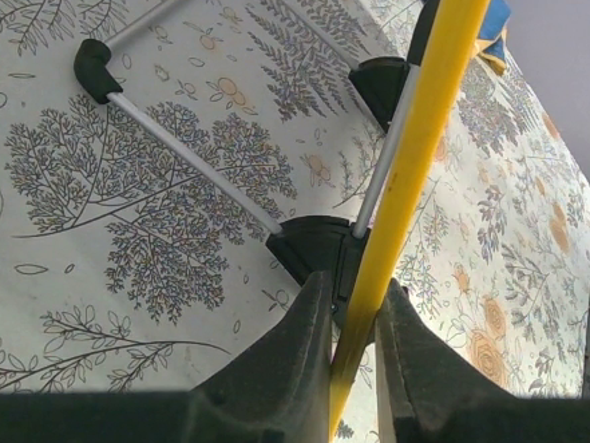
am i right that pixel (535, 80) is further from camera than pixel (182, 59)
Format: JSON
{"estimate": true}

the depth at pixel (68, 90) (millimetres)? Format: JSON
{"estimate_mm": 224}

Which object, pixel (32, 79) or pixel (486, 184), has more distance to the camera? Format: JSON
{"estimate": "pixel (486, 184)"}

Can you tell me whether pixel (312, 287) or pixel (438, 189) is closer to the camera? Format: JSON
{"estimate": "pixel (312, 287)"}

